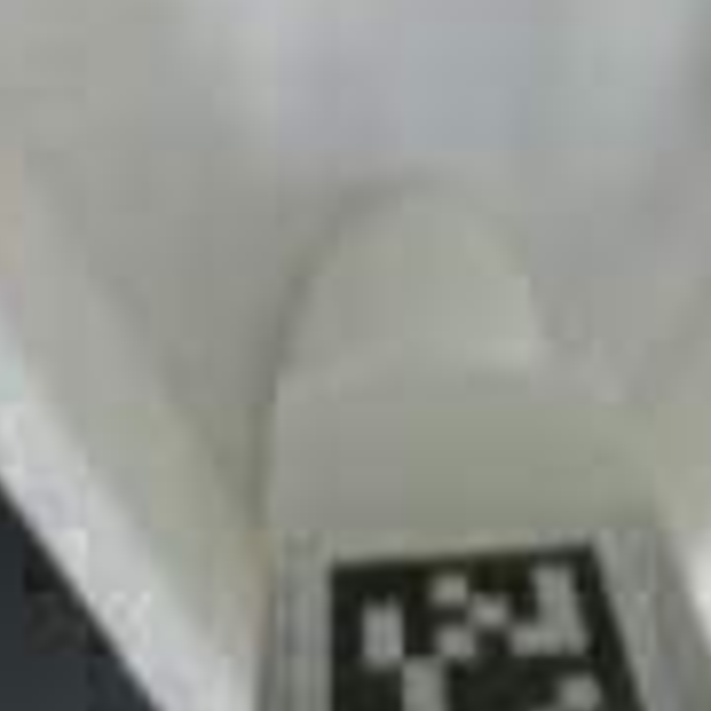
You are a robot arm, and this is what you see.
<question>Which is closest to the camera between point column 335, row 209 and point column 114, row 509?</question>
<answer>Point column 114, row 509</answer>
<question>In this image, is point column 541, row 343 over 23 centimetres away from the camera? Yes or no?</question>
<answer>No</answer>
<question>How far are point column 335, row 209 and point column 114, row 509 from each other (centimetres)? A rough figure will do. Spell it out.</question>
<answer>Three centimetres</answer>
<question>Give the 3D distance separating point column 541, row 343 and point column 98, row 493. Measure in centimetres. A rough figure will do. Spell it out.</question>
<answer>Five centimetres</answer>
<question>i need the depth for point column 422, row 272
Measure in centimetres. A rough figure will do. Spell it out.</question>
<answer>Thirteen centimetres</answer>
